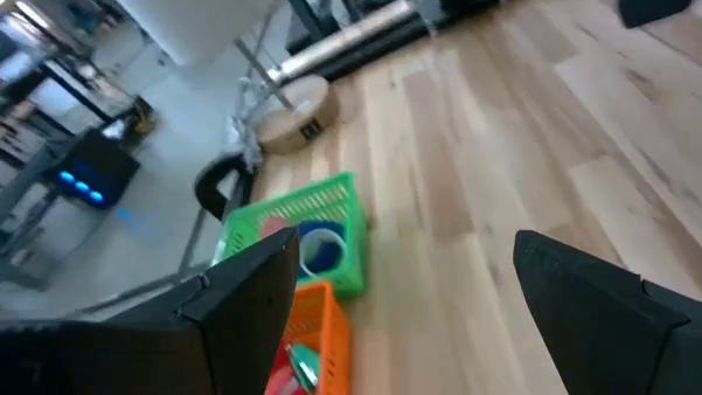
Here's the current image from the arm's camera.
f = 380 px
[INFO] left/right shift for the green plastic basket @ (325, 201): left by 2.5 inches
[INFO] the green plastic basket along-axis distance ahead of gripper: 10.4 inches
